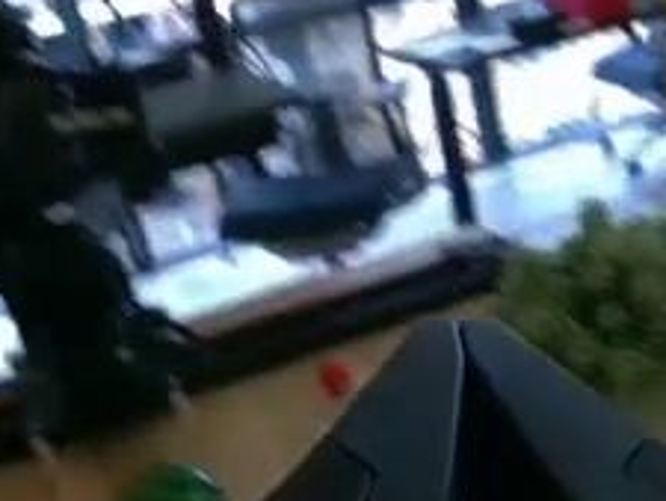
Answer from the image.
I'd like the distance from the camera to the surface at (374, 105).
119.6 in
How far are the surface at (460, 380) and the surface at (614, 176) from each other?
140.2 in
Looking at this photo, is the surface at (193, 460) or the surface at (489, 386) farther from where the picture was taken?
the surface at (193, 460)
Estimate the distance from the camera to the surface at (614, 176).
137.3 in
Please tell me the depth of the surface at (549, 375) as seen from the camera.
3.5 in
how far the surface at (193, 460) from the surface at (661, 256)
14.0 in
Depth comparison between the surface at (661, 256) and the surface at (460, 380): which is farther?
the surface at (661, 256)
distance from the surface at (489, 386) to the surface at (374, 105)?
117.8 in
